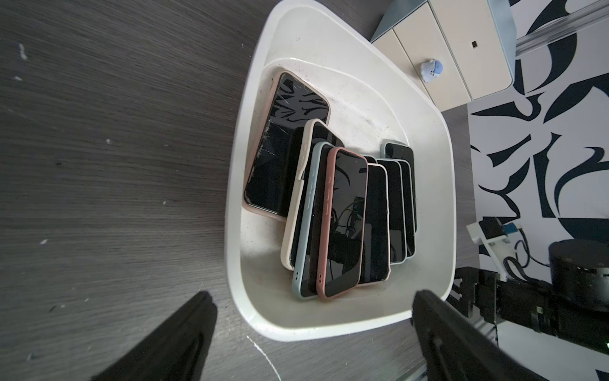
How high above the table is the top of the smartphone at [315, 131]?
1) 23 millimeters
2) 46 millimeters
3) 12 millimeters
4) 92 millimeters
2)
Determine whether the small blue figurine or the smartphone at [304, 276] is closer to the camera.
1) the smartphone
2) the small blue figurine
1)
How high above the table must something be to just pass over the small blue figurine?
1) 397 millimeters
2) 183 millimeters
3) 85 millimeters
3)
